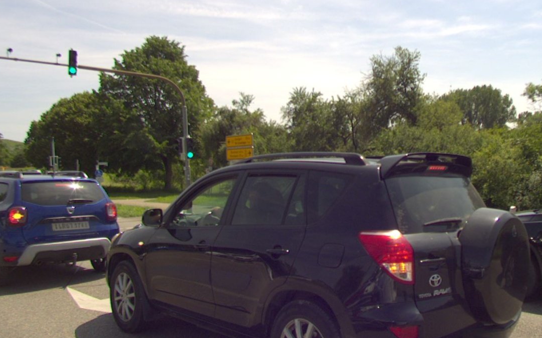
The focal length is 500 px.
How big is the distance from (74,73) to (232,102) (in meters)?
20.6

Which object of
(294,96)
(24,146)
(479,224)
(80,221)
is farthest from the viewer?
(24,146)

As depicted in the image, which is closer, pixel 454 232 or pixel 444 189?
pixel 454 232

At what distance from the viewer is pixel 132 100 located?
47070 millimetres

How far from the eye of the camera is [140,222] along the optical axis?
5.29 metres

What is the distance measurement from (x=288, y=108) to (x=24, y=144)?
34201mm

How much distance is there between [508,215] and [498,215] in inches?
3.3

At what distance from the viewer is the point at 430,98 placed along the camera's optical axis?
25.5 metres

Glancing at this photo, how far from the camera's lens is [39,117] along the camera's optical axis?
53.2 meters

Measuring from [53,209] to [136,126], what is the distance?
38.0m

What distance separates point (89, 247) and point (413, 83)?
2026cm

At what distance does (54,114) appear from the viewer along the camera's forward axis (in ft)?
168

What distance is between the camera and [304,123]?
27.6m

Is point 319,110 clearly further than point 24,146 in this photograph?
No

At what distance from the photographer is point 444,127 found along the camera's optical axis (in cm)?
2319

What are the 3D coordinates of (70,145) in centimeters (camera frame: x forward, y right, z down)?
(4959, -1881, -217)

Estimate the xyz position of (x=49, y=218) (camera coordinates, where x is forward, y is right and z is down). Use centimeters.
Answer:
(744, -311, 69)

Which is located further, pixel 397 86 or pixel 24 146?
pixel 24 146

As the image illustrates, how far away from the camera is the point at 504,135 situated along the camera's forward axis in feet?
67.8

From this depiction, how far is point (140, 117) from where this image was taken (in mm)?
47534

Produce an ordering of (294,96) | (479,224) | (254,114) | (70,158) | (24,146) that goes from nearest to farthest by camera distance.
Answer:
(479,224)
(294,96)
(254,114)
(70,158)
(24,146)

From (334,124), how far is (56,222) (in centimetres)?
2123

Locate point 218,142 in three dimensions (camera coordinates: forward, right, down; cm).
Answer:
(3915, -398, -200)
